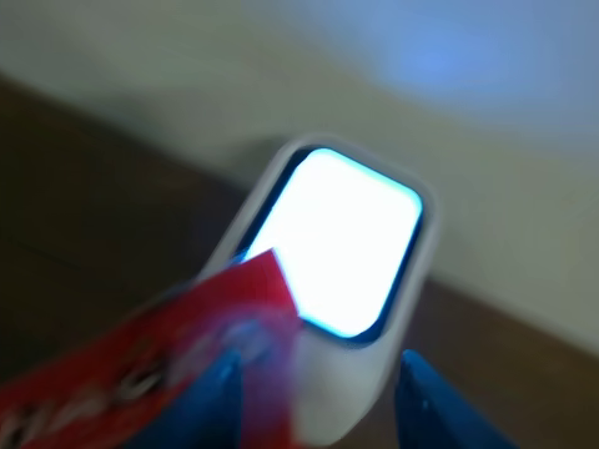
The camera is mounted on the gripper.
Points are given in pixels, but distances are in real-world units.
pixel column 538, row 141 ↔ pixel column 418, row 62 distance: 3.1 in
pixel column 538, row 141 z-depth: 8.4 in
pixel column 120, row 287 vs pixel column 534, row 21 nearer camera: Pixel column 534, row 21
